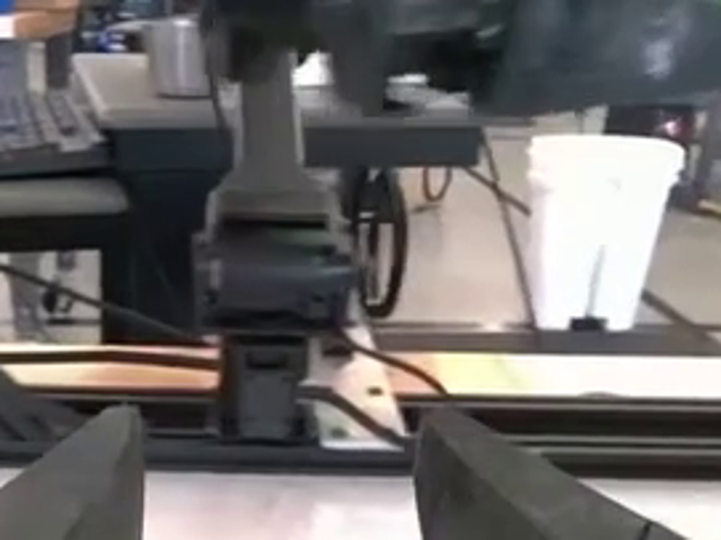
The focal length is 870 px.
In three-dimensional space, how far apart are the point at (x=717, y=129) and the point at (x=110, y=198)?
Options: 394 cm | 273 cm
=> 394 cm
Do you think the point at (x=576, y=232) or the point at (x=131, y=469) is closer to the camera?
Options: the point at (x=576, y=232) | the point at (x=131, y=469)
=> the point at (x=131, y=469)
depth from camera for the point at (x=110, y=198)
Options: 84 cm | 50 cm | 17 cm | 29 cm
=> 84 cm
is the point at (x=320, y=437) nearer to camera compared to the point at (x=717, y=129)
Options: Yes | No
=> Yes
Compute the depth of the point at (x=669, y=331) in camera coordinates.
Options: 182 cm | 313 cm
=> 313 cm
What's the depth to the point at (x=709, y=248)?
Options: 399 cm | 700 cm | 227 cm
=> 399 cm
